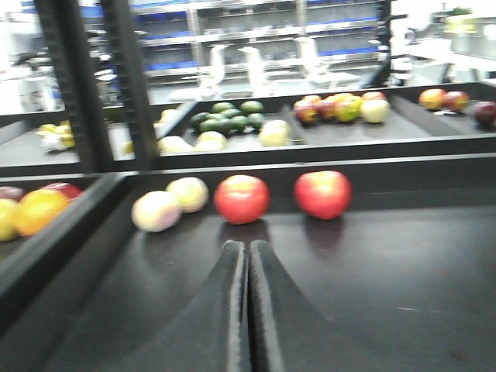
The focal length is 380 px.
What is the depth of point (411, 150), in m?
0.90
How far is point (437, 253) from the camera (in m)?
0.60
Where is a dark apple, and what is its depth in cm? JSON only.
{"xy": [484, 108], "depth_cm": 114.4}
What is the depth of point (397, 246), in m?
0.63
